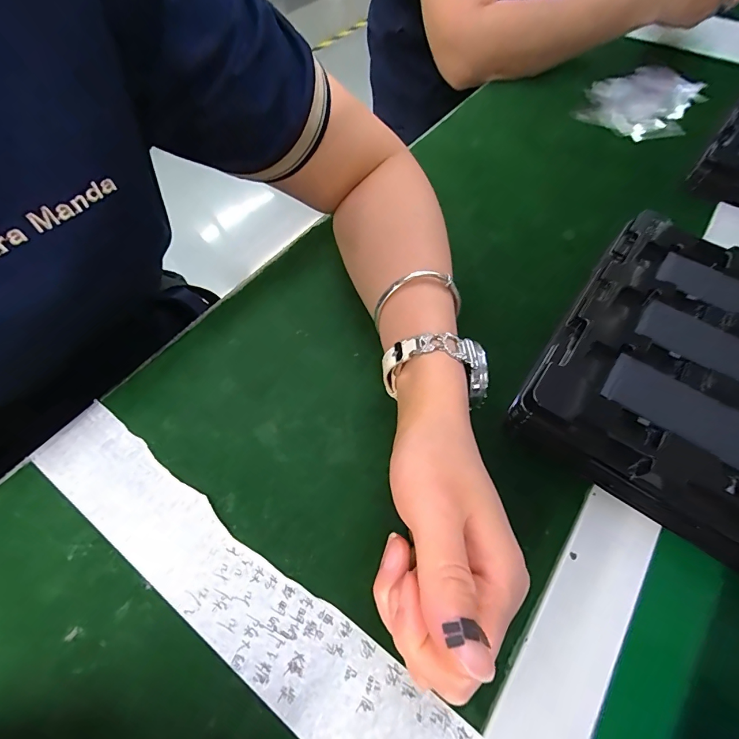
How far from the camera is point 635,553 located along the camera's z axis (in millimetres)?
215

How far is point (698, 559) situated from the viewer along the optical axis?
23.0 cm

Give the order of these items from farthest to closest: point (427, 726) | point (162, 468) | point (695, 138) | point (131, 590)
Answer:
point (695, 138)
point (162, 468)
point (131, 590)
point (427, 726)

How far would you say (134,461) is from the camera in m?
0.25

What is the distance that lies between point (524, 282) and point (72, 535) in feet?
1.18

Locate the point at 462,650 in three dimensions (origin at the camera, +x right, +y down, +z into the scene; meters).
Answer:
(0.028, 0.086, 0.119)

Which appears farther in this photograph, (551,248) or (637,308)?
(551,248)

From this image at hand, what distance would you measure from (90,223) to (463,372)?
21.3 cm

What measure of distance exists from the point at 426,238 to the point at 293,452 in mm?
176

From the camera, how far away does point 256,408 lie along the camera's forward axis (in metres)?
0.27

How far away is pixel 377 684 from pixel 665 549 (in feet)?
0.63

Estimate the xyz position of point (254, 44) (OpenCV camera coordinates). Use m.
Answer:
(-0.060, -0.170, 0.203)

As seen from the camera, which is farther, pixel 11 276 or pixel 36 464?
pixel 36 464

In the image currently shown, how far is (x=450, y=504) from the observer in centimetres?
15.4

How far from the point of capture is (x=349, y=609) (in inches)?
8.13

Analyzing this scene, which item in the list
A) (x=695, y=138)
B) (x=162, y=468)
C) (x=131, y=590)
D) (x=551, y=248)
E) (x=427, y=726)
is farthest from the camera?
(x=695, y=138)

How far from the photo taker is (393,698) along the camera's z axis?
0.19 metres

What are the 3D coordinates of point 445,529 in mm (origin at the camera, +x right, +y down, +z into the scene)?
(29, 60, 147)

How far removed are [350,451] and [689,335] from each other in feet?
0.75

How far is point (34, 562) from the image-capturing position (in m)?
0.22

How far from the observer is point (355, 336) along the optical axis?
0.29 metres

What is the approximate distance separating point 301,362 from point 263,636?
16.6cm

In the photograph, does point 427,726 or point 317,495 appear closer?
point 427,726
